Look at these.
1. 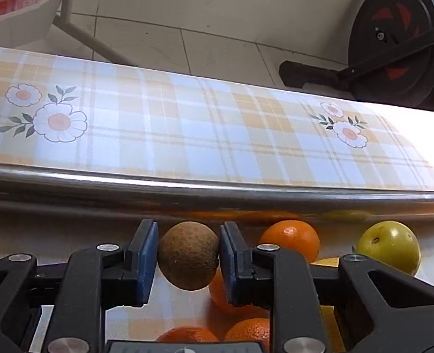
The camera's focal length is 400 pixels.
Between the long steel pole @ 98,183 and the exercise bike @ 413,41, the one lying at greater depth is the exercise bike.
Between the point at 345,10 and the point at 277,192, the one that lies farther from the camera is the point at 345,10.
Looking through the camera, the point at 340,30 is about 146.0cm away.
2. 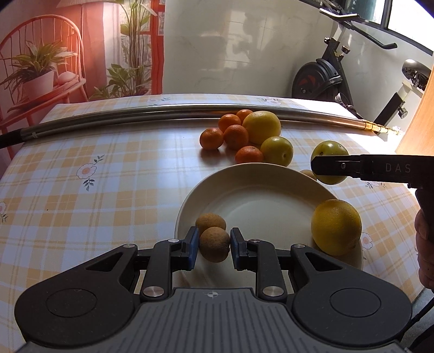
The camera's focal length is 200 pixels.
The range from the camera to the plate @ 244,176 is 23.7cm.
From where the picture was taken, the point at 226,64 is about 127.4cm away.
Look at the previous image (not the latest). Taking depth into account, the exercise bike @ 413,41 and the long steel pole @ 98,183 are 113.0cm apart.
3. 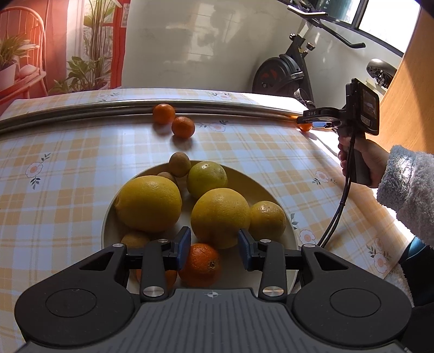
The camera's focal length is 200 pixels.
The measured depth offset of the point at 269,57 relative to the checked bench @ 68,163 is 114.9cm.
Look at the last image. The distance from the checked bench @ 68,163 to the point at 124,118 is 13.7cm.
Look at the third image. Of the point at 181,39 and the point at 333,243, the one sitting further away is the point at 181,39.
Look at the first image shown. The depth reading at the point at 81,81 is 30.1cm.
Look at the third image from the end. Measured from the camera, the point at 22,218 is 20.7cm away.
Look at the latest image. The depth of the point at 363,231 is 27.4cm.
